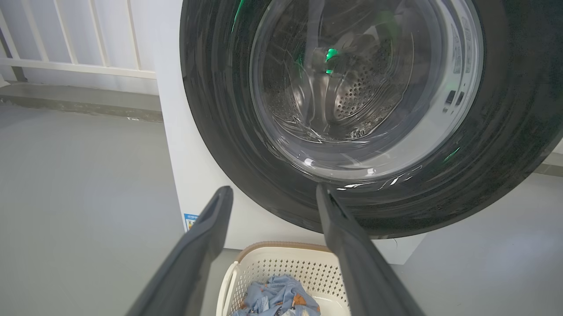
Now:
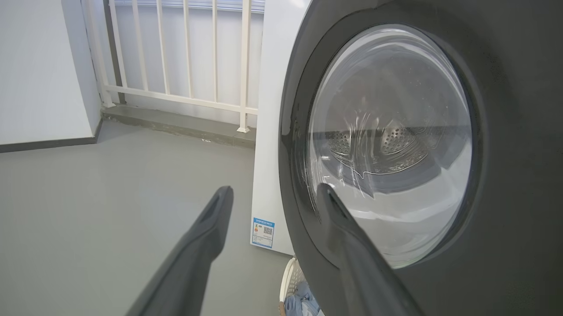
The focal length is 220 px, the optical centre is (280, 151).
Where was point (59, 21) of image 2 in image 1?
out of view
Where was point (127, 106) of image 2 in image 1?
[28, 84]
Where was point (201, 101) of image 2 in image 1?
[120, 70]
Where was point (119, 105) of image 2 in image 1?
[16, 83]
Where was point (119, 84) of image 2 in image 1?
[9, 55]
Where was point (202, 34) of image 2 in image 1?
out of view
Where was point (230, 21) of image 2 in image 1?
out of view
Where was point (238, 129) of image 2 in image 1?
hidden
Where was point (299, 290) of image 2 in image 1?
[248, 296]
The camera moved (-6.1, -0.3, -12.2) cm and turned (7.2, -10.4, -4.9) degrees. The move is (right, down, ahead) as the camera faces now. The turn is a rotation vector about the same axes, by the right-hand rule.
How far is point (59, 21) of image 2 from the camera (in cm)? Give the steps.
Match in image 1: out of view, so can't triangulate
Depth by eye: about 84.6 cm
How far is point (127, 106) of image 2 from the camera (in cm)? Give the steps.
Match in image 1: (28, 84)
Lens distortion: too large to triangulate
Depth by eye: about 153.6 cm
